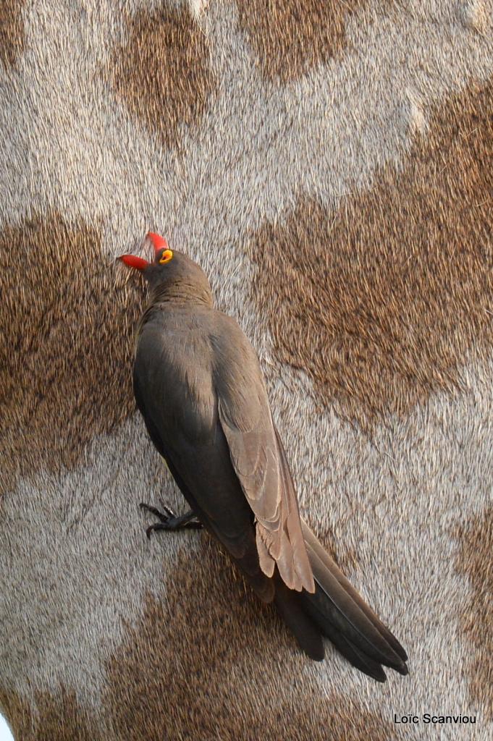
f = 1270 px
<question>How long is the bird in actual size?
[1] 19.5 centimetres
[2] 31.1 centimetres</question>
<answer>1</answer>
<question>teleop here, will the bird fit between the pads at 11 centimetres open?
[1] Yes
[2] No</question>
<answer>1</answer>
